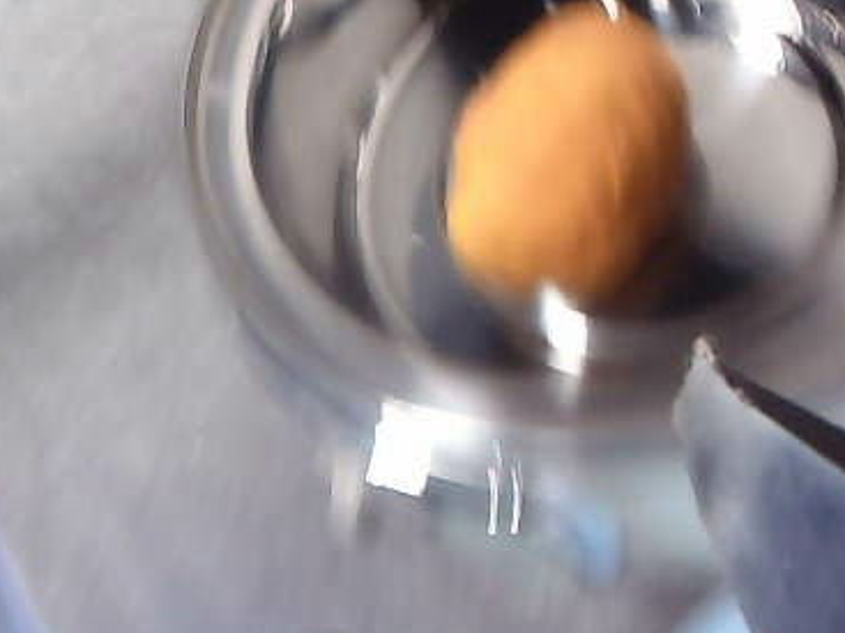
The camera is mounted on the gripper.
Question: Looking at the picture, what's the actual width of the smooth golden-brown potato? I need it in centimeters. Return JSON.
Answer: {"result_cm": 6.7}

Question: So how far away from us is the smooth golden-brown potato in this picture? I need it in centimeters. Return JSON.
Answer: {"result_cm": 28.5}

